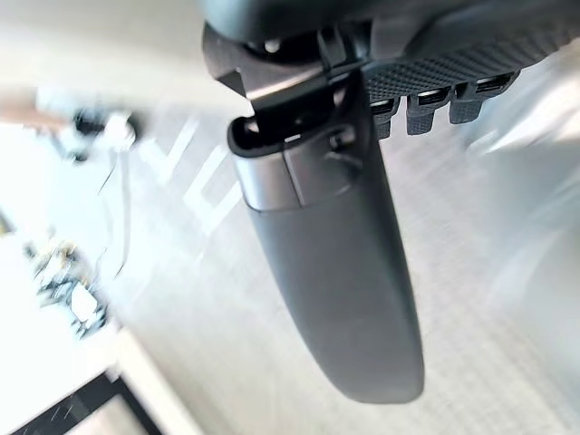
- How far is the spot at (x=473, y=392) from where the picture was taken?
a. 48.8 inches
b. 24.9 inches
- b.
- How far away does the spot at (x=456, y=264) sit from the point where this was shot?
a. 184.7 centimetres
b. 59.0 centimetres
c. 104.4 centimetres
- b.
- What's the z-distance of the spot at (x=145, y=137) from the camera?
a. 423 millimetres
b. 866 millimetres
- b.
